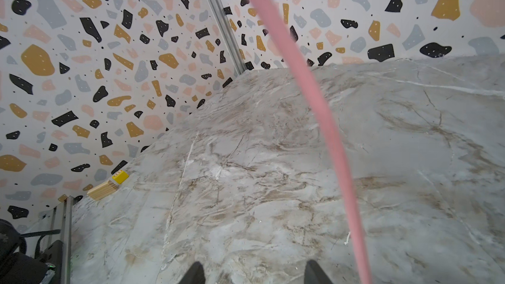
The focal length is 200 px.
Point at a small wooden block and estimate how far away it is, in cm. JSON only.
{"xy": [108, 188], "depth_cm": 49.9}
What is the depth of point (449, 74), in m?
0.336
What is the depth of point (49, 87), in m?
0.524
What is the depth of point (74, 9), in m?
0.521
